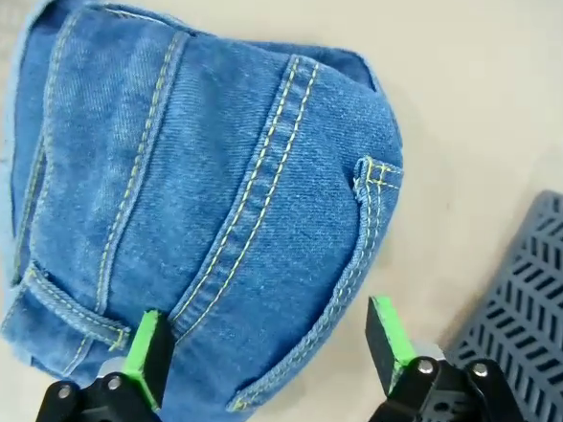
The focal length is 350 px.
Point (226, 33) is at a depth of 6.5 inches.
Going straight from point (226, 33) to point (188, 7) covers 1.1 inches.
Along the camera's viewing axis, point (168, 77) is 3.9 inches out.
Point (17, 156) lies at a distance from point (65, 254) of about 2.7 inches.
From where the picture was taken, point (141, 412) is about 3.0 inches away.
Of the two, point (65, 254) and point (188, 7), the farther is point (188, 7).
